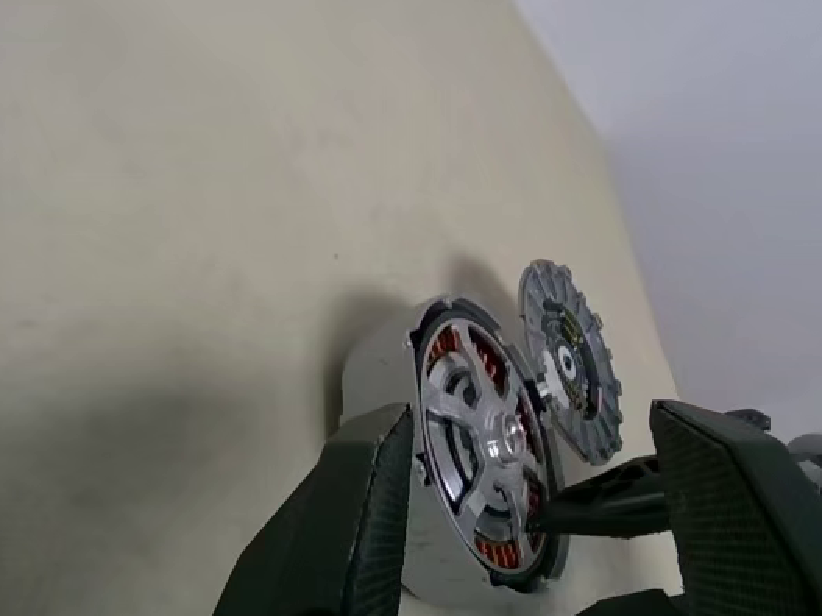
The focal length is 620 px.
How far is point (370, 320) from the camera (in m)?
0.189
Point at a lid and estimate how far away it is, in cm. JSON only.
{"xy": [581, 389], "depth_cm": 25.1}
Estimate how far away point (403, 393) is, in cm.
14.4
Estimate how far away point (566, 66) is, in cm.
71.3
